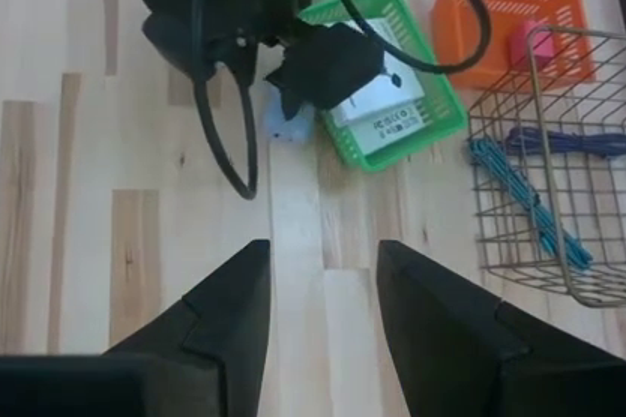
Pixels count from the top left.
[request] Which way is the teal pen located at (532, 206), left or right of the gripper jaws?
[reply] right
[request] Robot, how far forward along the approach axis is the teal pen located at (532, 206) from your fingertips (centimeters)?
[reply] 30.0
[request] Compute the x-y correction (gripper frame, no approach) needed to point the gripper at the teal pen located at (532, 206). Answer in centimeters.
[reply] 21.4 right; 12.3 down
